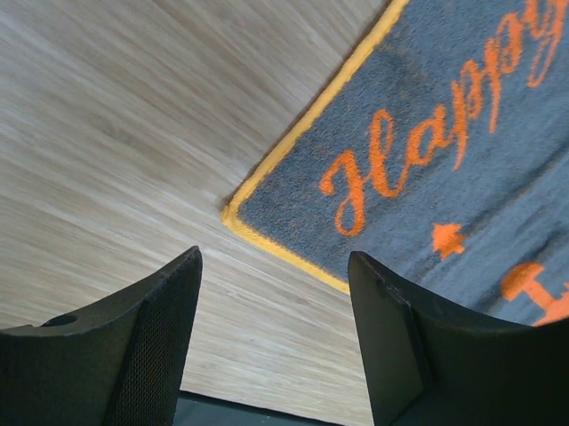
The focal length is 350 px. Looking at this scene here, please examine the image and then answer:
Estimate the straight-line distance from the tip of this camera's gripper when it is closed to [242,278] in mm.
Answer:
75

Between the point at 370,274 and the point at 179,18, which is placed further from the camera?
the point at 179,18

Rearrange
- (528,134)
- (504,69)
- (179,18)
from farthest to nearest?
(528,134)
(504,69)
(179,18)

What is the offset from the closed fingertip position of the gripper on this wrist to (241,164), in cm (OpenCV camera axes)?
(-1.9, -4.4, 2.8)

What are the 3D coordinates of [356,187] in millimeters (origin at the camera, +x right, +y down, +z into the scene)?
(42, -16, 203)

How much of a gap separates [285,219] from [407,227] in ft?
0.282

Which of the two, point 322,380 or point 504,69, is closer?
point 504,69

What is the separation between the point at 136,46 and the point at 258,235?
0.365 feet

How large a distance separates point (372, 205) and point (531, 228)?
14.4cm

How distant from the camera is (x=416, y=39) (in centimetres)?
16.6

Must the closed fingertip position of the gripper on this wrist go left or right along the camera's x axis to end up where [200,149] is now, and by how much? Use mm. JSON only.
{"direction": "left", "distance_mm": 38}

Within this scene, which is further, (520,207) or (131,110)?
(520,207)

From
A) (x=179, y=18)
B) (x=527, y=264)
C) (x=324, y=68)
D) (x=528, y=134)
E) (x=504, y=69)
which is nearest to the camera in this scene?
(x=179, y=18)

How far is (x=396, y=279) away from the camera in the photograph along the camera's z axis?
0.356 ft

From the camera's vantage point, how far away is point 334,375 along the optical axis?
0.302 meters

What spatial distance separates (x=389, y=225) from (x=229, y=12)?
0.498ft

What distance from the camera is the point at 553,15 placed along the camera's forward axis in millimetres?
178

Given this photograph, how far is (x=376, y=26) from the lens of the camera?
6.24 inches

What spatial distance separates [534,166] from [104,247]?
0.271 meters

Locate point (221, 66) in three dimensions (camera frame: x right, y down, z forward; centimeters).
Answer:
(-2.8, -6.5, 15.1)

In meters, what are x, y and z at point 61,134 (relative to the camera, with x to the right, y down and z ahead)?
(-0.096, -0.035, 0.149)

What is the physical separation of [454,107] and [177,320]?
177mm

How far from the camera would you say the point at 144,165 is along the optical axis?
16.5 centimetres

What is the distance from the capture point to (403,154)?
200mm

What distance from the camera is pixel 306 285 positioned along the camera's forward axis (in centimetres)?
23.5

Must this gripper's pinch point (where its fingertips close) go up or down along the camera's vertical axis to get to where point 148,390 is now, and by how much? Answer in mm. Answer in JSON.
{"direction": "down", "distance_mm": 27}

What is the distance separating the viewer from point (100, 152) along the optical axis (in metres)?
0.157
